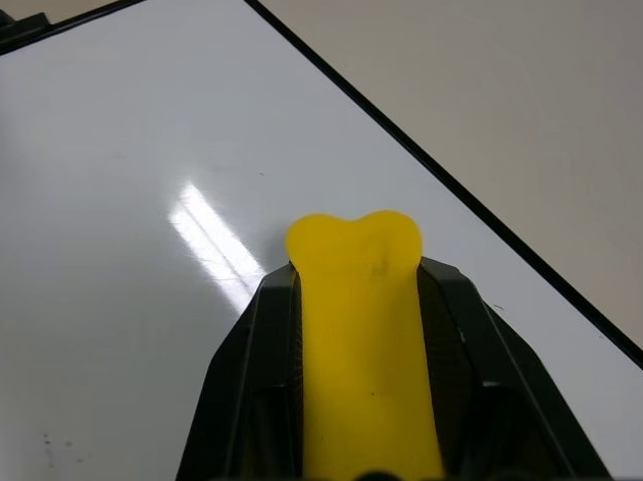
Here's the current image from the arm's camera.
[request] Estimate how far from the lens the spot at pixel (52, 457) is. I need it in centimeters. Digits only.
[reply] 9.4
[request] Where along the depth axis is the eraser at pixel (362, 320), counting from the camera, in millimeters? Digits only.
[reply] 87
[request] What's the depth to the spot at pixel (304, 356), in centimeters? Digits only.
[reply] 8.4
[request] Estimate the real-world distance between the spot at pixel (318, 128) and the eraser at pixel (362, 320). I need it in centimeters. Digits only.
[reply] 7.7
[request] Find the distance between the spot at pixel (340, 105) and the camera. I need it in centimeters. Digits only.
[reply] 14.4
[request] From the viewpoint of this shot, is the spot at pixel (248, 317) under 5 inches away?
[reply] yes
